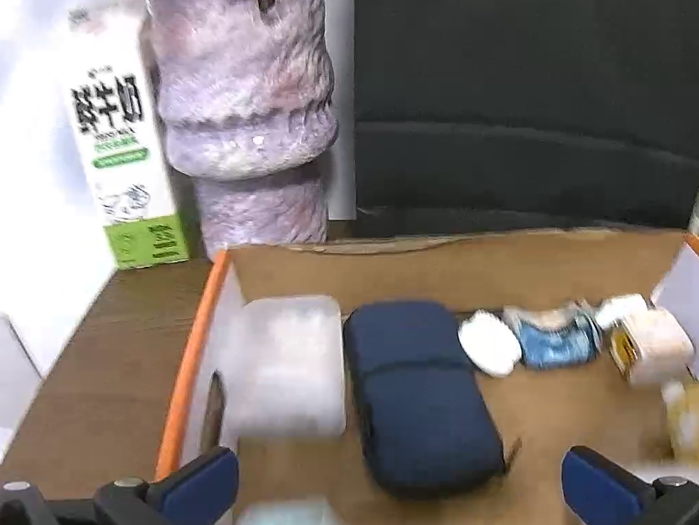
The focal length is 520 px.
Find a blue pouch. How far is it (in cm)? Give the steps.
Pixel: (420, 386)
Edge pixels: (356, 410), (478, 386)
Size in pixels = √((478 - 356)² + (410 - 386)²) = 124 px
Real size ≈ 6.8 cm
Distance from the camera = focal length · real size / size in pixels = 520 · 6.8 / 124 = 28.5 cm
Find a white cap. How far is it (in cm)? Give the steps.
Pixel: (489, 341)
Edge pixels: (469, 318), (511, 371)
Size in pixels = √((511 - 469)² + (371 - 318)²) = 68 px
Real size ≈ 4.2 cm
Distance from the camera = focal length · real size / size in pixels = 520 · 4.2 / 68 = 32.1 cm
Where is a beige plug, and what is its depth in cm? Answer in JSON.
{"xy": [654, 345], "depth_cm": 29.6}
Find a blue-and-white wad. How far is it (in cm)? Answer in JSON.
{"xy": [555, 336], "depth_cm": 32.4}
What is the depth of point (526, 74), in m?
0.29
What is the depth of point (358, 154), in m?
0.33
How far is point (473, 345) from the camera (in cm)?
30.8
